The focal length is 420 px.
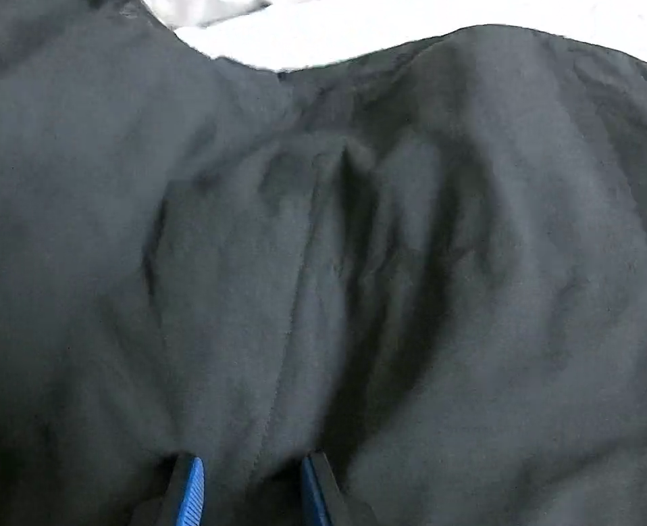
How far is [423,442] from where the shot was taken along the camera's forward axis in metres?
0.120

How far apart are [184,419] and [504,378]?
108mm

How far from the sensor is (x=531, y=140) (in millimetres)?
168

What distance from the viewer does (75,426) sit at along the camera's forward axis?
0.328ft

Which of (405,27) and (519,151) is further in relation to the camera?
(405,27)

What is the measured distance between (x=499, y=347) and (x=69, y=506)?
14.8cm

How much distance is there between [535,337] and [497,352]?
0.063 feet

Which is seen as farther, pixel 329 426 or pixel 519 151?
pixel 519 151

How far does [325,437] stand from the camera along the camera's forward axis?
0.409 feet

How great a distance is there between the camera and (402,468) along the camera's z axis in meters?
0.116

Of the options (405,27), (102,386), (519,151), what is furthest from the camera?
(405,27)

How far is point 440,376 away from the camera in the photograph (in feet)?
0.420

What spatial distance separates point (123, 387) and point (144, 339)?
1.7 cm

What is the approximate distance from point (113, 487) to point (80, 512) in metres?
0.013

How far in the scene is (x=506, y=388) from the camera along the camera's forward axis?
0.431 ft

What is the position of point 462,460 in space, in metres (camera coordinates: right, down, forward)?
(0.048, 0.060, 0.119)

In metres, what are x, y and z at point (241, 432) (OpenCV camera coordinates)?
(-0.024, 0.051, 0.117)

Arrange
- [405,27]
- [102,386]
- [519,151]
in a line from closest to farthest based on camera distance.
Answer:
[102,386] → [519,151] → [405,27]

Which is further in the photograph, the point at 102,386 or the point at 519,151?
the point at 519,151

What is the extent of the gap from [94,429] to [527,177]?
0.611 ft

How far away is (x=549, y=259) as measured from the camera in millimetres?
151

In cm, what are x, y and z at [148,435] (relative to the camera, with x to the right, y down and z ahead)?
(-5.1, 5.0, 10.7)

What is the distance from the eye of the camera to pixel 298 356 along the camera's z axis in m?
0.134
